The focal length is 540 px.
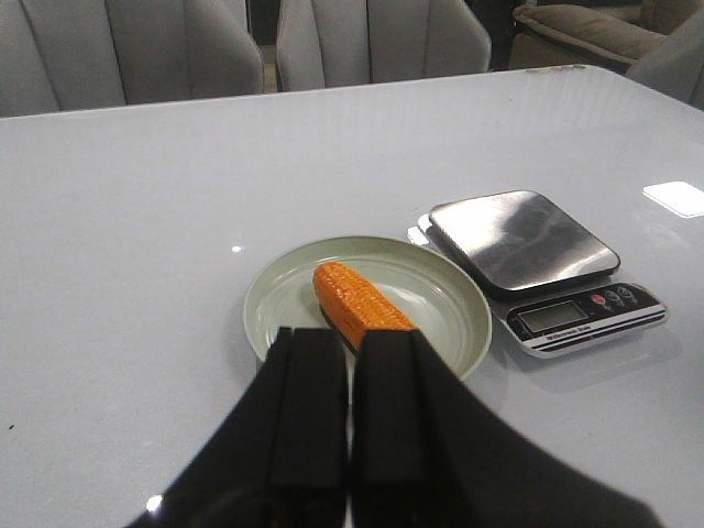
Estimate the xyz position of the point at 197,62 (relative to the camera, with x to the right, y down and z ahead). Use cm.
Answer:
(-30.9, -35.2, 107.8)

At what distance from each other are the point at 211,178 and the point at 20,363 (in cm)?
31.0

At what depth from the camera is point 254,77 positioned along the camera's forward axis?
1066 millimetres

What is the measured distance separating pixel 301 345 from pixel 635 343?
1.416ft

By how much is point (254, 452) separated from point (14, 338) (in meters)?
0.442

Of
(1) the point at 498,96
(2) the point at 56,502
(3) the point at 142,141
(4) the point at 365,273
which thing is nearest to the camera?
(2) the point at 56,502

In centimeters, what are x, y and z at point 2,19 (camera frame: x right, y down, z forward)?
(-59.6, -37.5, 92.2)

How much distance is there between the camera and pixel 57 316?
0.455m

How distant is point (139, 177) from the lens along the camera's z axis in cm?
65.7

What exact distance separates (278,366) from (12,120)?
2.801 feet

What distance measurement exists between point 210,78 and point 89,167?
0.476 metres

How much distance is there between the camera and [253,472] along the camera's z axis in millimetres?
72

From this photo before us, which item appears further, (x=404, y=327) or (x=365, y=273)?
(x=365, y=273)

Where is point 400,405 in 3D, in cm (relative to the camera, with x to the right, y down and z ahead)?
(0.8, 2.8, 9.1)

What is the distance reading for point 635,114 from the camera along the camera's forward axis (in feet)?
2.908

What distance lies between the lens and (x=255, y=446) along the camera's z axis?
0.077 metres

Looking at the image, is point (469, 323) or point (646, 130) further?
point (646, 130)

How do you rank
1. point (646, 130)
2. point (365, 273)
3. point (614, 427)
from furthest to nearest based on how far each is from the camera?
point (646, 130) > point (365, 273) > point (614, 427)

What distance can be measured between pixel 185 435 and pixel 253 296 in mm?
118

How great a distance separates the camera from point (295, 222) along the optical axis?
58.6cm

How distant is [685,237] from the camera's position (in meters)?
0.591

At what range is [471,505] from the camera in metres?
0.063

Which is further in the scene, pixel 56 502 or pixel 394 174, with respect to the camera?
pixel 394 174
